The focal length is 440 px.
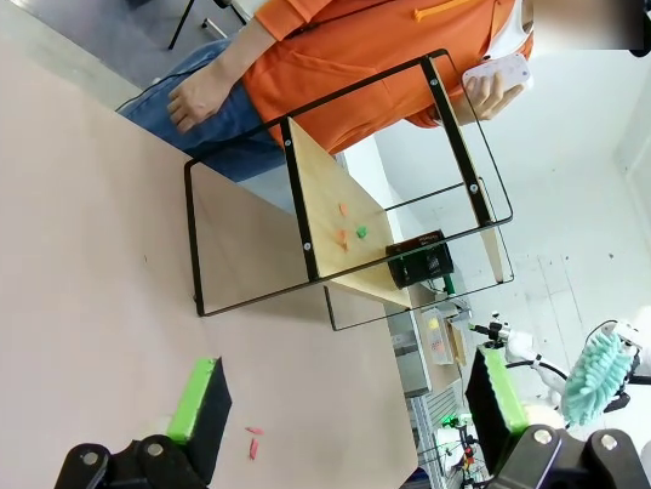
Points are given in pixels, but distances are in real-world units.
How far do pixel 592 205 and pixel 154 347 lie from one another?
4.06 meters

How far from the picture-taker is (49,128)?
14.86 inches

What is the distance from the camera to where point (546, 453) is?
0.272 feet

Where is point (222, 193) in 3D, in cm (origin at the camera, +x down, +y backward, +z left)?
(-8.0, -66.5, 16.1)

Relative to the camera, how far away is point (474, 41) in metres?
0.66

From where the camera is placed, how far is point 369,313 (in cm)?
117.1

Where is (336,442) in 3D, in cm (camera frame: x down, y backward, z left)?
(35.3, -72.8, -1.8)

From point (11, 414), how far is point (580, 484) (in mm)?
351

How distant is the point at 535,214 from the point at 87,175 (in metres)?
3.88

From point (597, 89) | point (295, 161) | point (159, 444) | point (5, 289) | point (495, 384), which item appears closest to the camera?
point (159, 444)

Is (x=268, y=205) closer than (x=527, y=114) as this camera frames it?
Yes

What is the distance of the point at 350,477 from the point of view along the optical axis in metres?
0.72

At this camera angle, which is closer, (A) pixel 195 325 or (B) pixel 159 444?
(B) pixel 159 444

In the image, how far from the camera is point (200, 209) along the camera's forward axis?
59.3cm

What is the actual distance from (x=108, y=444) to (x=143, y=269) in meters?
0.20

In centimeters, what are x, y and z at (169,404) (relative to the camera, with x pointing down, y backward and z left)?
(16.5, -41.4, 16.4)

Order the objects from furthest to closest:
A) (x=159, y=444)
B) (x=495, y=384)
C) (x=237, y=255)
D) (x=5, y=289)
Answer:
(x=237, y=255) → (x=5, y=289) → (x=495, y=384) → (x=159, y=444)

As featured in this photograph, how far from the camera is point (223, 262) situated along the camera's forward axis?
60.3cm

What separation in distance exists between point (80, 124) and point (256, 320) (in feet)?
1.21

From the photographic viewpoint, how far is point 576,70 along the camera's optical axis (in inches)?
107.15

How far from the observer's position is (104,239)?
41.4cm

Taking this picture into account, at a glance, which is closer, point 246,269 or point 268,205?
point 246,269

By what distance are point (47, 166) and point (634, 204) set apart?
435.4cm
